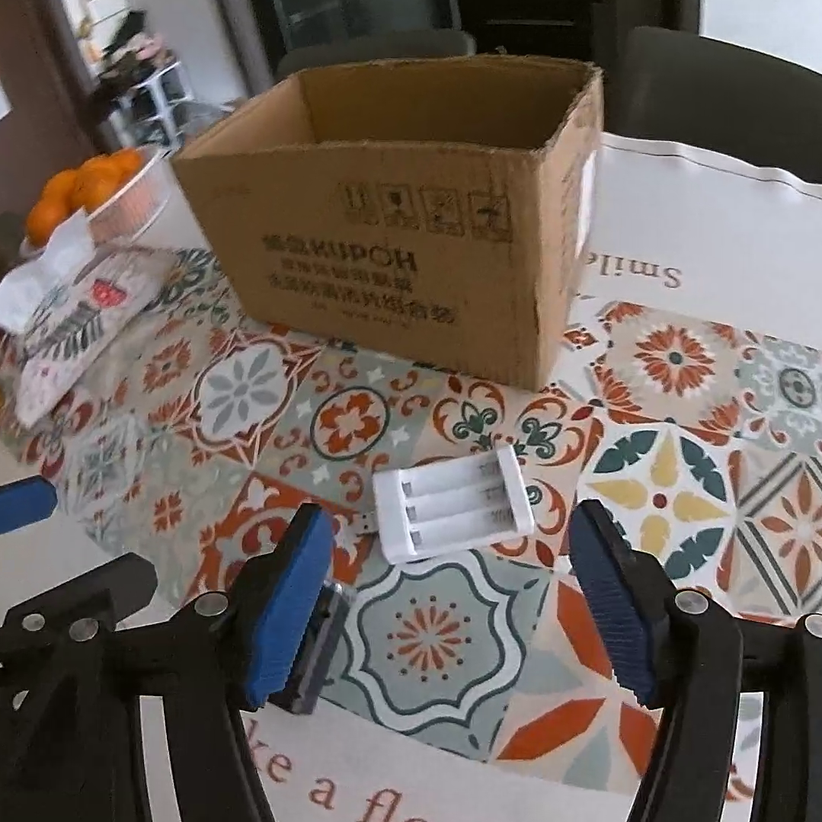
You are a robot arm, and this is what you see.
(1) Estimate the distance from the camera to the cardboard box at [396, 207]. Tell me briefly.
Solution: 7.7in or so.
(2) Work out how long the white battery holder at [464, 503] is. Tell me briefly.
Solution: I'd put the white battery holder at [464, 503] at 2.9in.
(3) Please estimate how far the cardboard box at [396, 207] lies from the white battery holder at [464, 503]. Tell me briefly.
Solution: Roughly 5.7in in a straight line.
